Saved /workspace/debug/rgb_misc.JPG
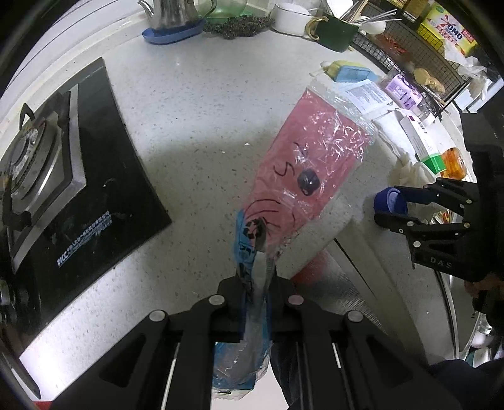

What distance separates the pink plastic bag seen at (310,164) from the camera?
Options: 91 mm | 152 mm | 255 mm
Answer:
91 mm
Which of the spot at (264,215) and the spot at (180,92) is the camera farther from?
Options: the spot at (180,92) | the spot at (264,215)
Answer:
the spot at (180,92)
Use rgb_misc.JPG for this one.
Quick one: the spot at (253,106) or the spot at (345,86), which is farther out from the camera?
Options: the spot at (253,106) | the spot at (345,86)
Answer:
the spot at (345,86)
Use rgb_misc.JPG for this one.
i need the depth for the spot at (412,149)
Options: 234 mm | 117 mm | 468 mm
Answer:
234 mm
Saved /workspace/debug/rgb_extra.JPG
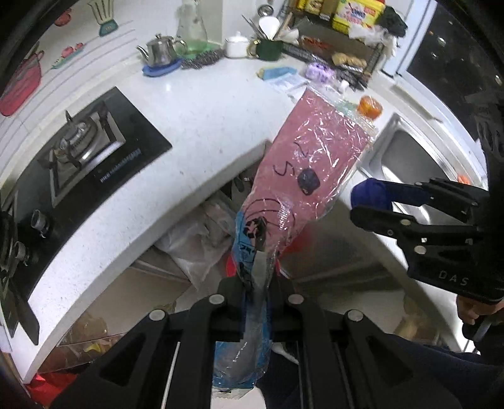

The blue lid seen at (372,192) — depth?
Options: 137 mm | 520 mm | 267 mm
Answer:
137 mm
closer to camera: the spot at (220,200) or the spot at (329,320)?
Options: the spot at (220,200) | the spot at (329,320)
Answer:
the spot at (329,320)
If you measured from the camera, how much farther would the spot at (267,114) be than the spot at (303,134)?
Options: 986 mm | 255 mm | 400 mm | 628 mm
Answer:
255 mm
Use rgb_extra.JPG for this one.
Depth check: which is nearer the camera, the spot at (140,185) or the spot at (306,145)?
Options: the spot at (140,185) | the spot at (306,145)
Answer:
the spot at (306,145)
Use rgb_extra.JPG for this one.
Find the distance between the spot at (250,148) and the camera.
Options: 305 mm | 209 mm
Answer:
305 mm
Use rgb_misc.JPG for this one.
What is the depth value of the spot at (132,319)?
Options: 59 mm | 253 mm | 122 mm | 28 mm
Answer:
122 mm
